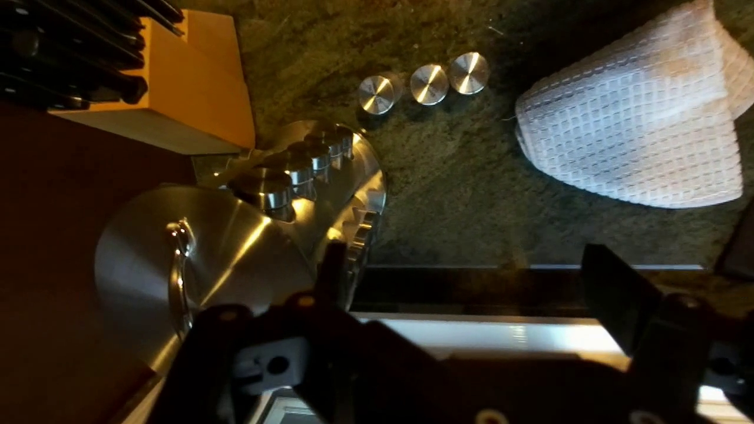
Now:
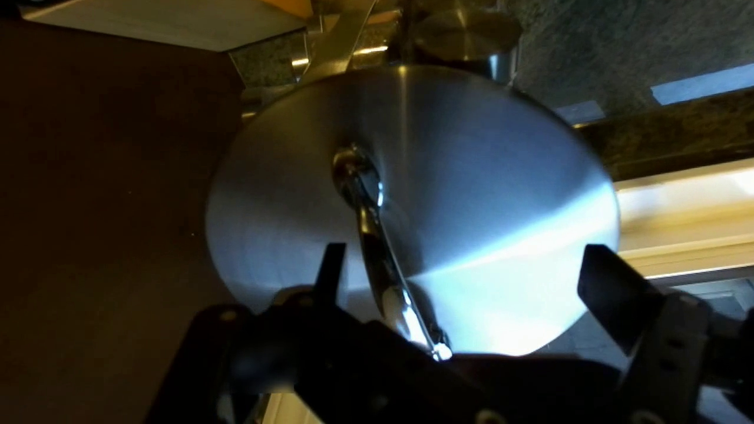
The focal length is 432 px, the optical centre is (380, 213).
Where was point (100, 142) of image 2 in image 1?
[65, 194]
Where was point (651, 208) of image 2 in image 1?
[474, 341]
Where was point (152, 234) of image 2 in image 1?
[75, 264]
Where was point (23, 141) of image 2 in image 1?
[14, 182]
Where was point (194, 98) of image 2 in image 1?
[149, 181]
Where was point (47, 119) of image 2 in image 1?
[35, 172]
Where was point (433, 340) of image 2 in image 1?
hidden
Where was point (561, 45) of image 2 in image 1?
[423, 206]
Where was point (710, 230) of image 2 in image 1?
hidden
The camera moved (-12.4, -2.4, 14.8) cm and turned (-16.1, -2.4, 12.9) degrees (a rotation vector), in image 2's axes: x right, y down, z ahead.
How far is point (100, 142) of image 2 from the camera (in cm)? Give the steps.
In image 1: (65, 194)
Lens distortion: small
Without the rotation = (65, 194) rotated by (16.1, 2.4, -12.9) degrees = (73, 142)
Parallax in x = 73 − 100 = -27 px
Pixels from centre = 73 − 380 = -307 px
Depth = (focal length × move right − pixels from centre × move ahead) / parallax = (432 × (-12.4) − (-307) × 14.8) / (-27) = (-5356.8 − (-4543.6)) / (-27) = -813.2 / (-27) = 30.1 cm
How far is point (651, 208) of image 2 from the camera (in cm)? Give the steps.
In image 1: (474, 341)
Lens distortion: small
Without the rotation = (474, 341) rotated by (16.1, 2.4, -12.9) degrees = (502, 192)
Parallax in x = 502 − 651 = -149 px
Pixels from centre = 502 − 380 = 122 px
Depth = (focal length × move right − pixels from centre × move ahead) / parallax = (432 × (-12.4) − 122 × 14.8) / (-149) = (-5356.8 − 1805.6) / (-149) = -7162.4 / (-149) = 48.1 cm
